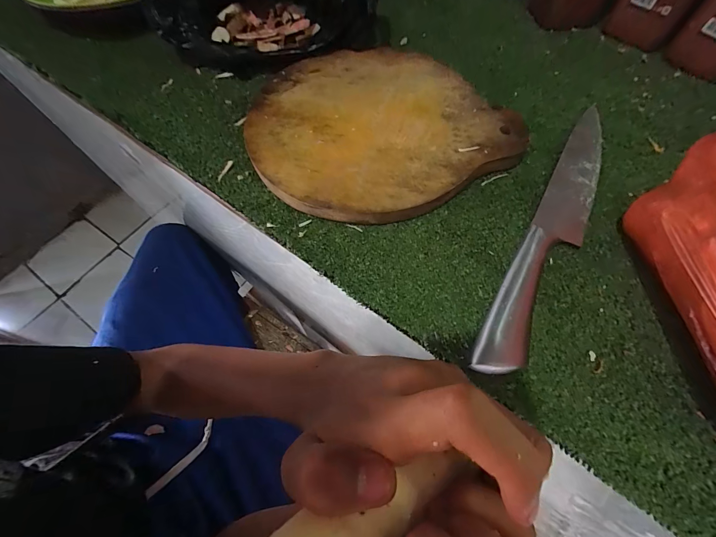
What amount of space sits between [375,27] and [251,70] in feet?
0.504

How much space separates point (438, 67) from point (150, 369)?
1.404 feet

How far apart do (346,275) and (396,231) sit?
0.060 metres

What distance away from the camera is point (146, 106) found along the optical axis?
37.2cm

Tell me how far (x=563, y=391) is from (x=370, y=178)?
0.218 m

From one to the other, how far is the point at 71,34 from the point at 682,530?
0.812m

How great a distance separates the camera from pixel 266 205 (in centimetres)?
29.4

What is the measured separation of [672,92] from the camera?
355 millimetres

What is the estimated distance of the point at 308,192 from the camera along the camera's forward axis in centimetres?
27.8

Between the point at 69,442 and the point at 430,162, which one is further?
the point at 69,442

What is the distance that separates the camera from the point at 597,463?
200 millimetres

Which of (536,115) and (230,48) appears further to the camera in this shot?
(230,48)

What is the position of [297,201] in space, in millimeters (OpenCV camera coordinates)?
(-53, -58, 278)

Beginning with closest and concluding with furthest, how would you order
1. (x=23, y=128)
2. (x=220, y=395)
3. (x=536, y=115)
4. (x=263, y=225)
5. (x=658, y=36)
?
1. (x=220, y=395)
2. (x=263, y=225)
3. (x=536, y=115)
4. (x=658, y=36)
5. (x=23, y=128)

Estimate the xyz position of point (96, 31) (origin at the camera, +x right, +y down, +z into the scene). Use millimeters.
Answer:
(-360, -327, 441)

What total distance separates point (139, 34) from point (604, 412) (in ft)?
2.061

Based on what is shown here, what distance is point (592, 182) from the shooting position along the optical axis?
0.971 ft

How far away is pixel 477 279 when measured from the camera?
0.839ft

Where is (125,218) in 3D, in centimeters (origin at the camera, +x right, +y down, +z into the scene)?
(-118.5, -25.4, 163.5)

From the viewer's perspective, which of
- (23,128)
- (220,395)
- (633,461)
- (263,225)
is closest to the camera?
(633,461)

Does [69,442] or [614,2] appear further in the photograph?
[614,2]

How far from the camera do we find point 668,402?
216 millimetres

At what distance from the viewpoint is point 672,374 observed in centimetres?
22.4
